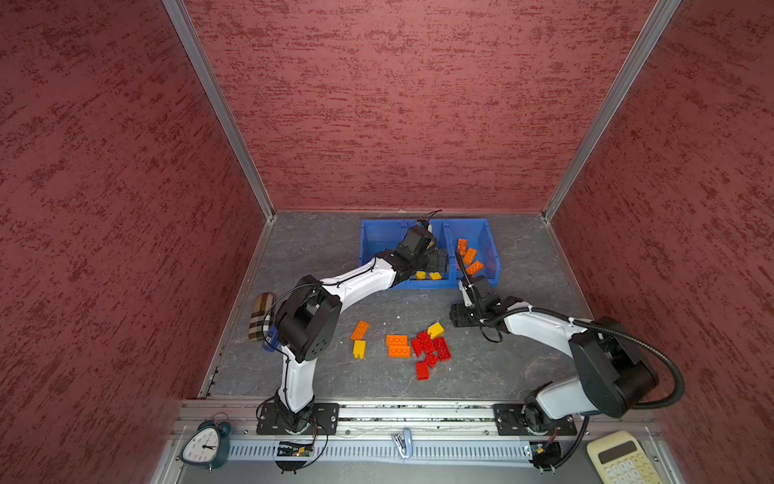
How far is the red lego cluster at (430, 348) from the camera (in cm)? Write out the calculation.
Edges: (416, 355), (445, 340)
Physical size: about 9.7 cm
Size in pixels = sqrt((445 - 416)^2 + (355 - 340)^2) = 33 px
Focal length: about 290 px
Distance from the camera = focal length * physical size / size in pixels = 290 * 9.7 / 33 = 85.2 cm
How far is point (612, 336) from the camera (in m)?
0.49
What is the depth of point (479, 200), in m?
1.22
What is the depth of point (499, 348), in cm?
88.2
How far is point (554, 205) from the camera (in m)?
1.23
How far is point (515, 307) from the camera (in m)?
0.64
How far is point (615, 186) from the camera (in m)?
0.90
